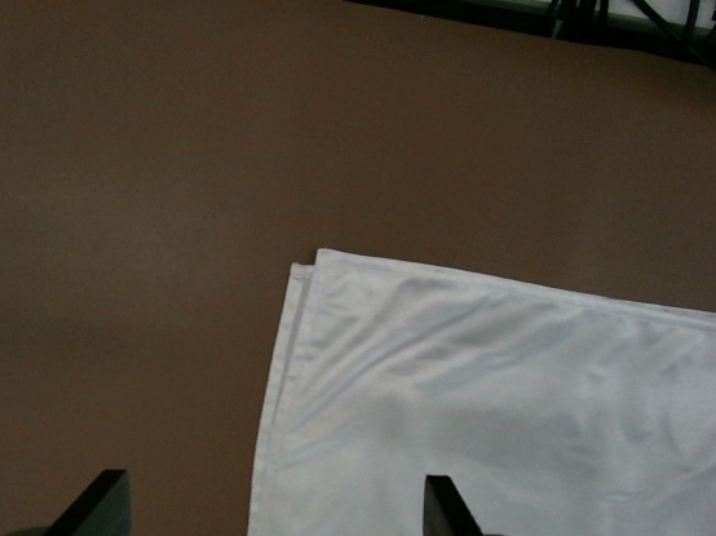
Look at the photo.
Query: How far ahead of the fingertips, along the approach axis, is the cloth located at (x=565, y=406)?
Result: 22.3cm
Query: Based on this wrist cam shot, is the cloth left of where the TCP is now? Answer yes or no.
Result: No
